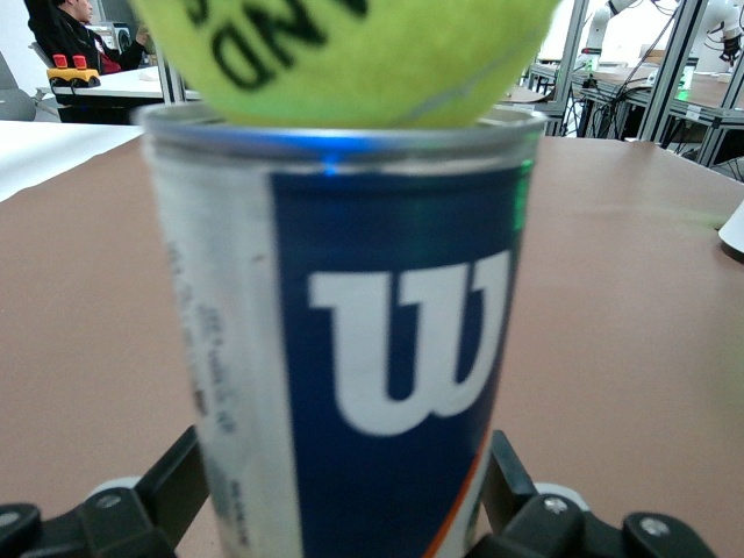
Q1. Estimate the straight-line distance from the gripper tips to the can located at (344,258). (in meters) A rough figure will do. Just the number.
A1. 0.11

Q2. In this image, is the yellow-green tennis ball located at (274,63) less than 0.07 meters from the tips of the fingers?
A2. no

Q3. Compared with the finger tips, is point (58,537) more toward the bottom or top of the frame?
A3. bottom

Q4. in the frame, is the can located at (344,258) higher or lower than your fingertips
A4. higher

